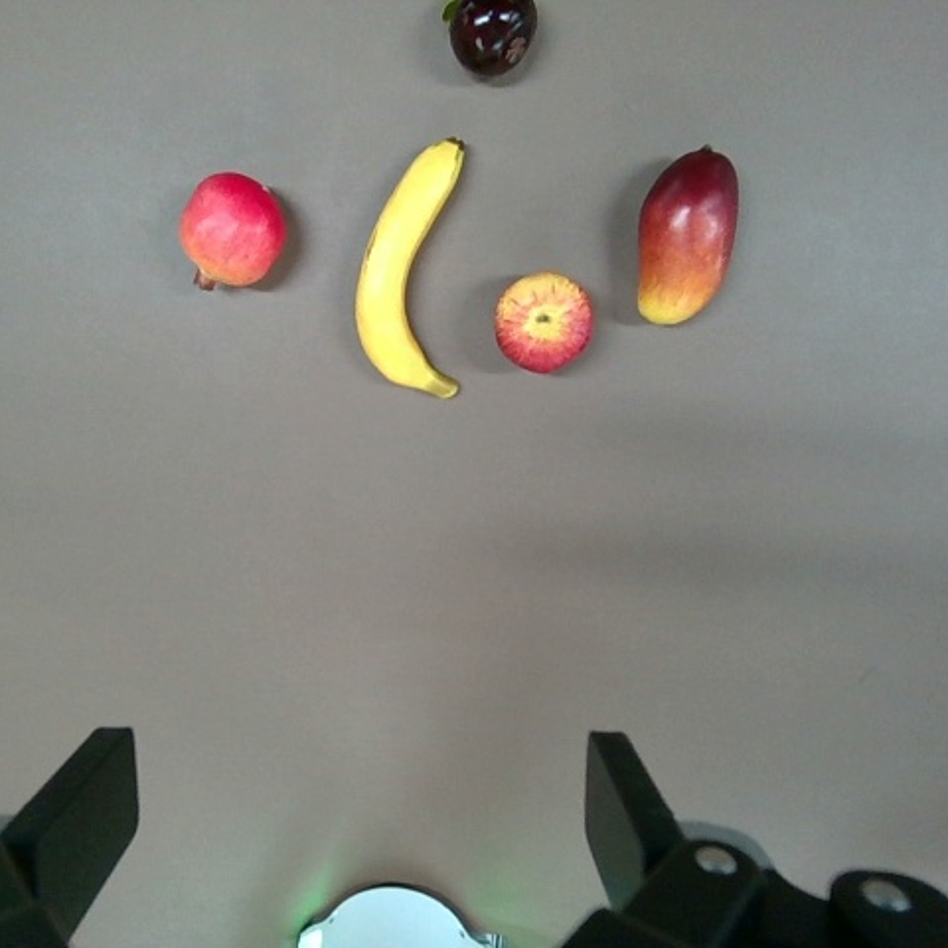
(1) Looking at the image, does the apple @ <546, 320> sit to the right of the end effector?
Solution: Yes
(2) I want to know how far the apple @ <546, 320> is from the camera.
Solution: 54.5 cm
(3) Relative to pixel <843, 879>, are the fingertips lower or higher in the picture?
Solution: Higher
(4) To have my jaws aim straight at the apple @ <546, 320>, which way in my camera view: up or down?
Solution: Up
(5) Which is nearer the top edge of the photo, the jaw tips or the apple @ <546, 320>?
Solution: The apple @ <546, 320>
